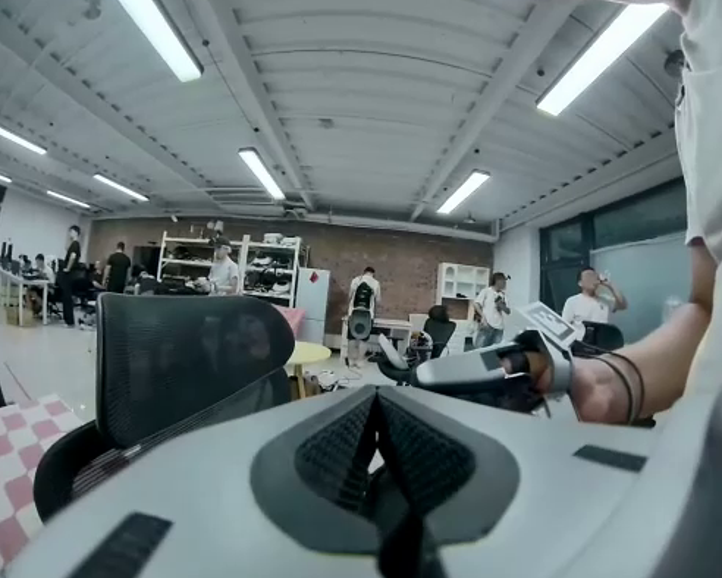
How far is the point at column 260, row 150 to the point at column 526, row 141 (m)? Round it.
Looks like 3.18 m.

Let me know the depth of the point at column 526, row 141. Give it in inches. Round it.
The camera is 68 in from the point at column 526, row 141.

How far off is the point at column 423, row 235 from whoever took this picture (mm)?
It's 4285 mm away.

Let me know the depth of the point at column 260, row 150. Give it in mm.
It's 2472 mm away.

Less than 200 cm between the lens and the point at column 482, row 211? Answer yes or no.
no

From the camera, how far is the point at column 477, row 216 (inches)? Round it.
156 in or so.

